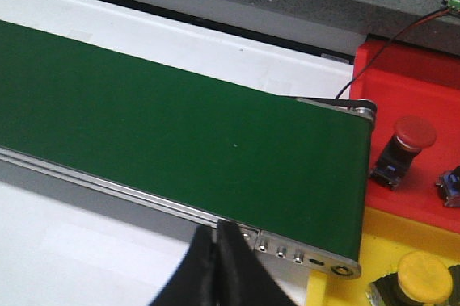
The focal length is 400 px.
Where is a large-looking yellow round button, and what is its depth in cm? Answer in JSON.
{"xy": [424, 278], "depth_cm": 28.5}
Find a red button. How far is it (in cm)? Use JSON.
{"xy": [414, 131], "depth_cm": 36.8}
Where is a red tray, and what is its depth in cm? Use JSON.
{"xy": [411, 81], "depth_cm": 52.0}
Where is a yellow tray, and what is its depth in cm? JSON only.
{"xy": [339, 304], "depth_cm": 34.6}
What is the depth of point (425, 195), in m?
0.415
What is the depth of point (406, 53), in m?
0.500
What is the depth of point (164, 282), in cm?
35.1
